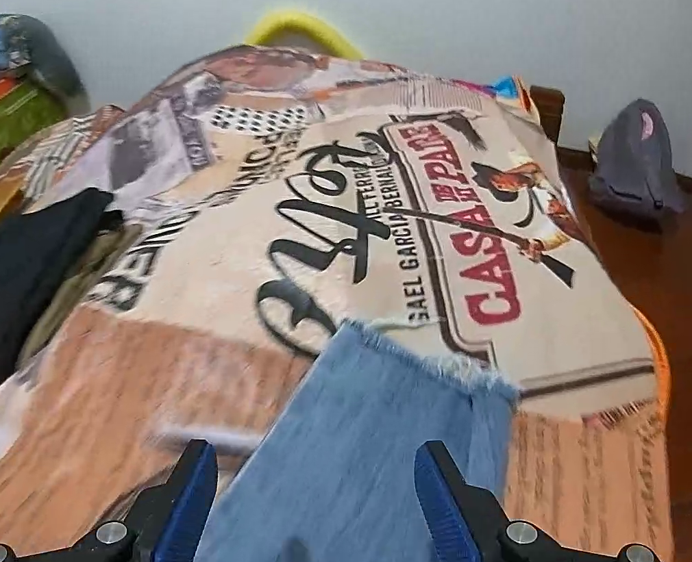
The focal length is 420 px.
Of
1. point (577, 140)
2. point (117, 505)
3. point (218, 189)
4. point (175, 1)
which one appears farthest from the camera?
point (577, 140)

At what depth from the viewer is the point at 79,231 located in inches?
13.24

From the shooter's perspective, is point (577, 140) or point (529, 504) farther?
point (577, 140)

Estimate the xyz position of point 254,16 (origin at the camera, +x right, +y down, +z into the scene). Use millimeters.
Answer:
(-280, -909, 1206)

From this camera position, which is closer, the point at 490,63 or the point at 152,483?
the point at 152,483

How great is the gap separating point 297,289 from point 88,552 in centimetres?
21.9

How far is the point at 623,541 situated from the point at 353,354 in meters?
0.200

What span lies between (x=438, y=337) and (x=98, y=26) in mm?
1687

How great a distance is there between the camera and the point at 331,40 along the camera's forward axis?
48.87 inches

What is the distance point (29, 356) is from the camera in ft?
0.823

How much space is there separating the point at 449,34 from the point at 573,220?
3.818 feet

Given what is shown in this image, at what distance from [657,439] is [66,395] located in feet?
1.294

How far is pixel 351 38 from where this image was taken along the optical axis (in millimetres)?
1248

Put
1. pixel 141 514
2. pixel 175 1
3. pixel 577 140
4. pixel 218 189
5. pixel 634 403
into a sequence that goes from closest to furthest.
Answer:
pixel 141 514 < pixel 634 403 < pixel 218 189 < pixel 175 1 < pixel 577 140

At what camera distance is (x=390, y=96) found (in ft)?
1.625

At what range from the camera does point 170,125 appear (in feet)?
1.748

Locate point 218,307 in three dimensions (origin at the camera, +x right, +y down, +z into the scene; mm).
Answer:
(-81, 16, 261)

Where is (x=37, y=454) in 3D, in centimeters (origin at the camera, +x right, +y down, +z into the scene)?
(-18.7, 9.8, 19.1)

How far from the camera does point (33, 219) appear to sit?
382 millimetres

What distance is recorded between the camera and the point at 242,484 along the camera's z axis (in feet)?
0.621

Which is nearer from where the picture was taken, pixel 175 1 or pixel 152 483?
pixel 152 483

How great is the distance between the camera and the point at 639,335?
0.870 ft

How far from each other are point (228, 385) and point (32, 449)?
0.448 feet
